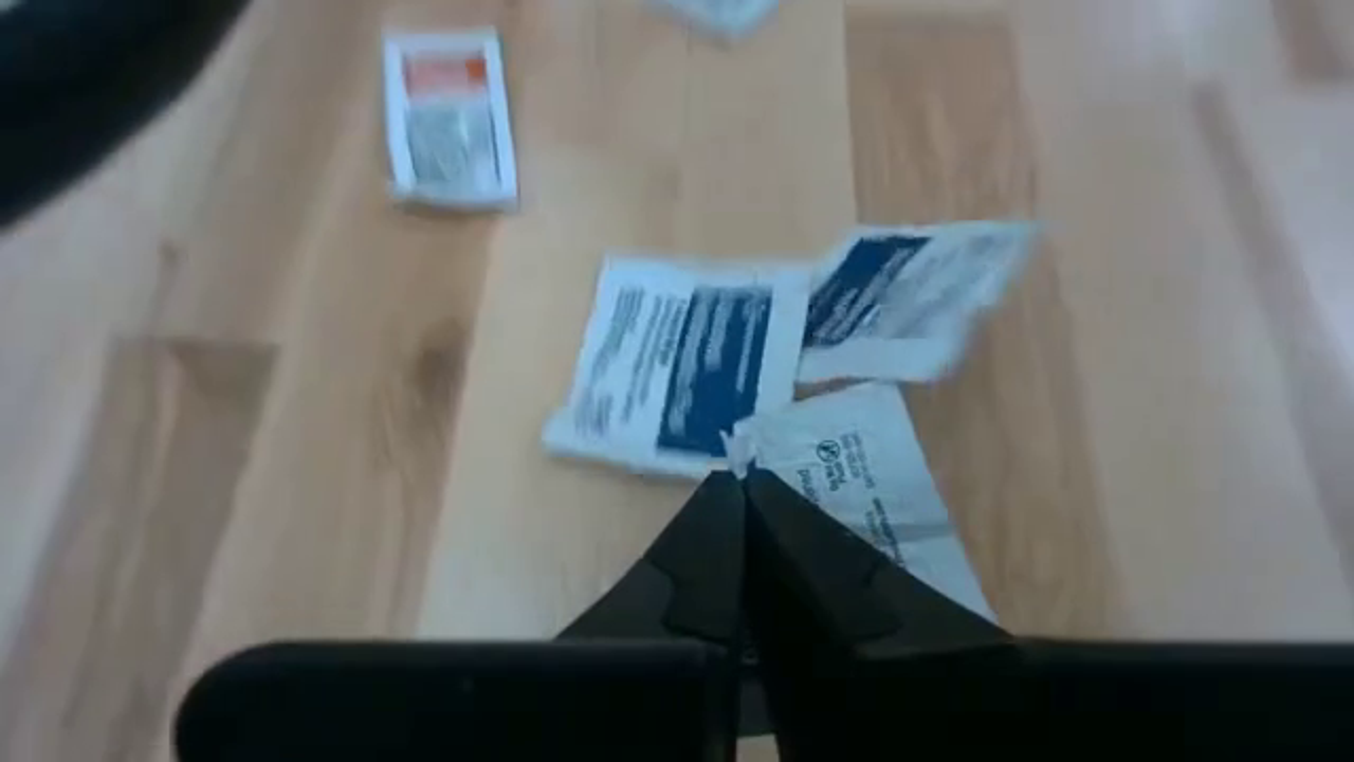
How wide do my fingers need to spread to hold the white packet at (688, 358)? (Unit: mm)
47 millimetres
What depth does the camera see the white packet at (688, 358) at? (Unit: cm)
15 centimetres
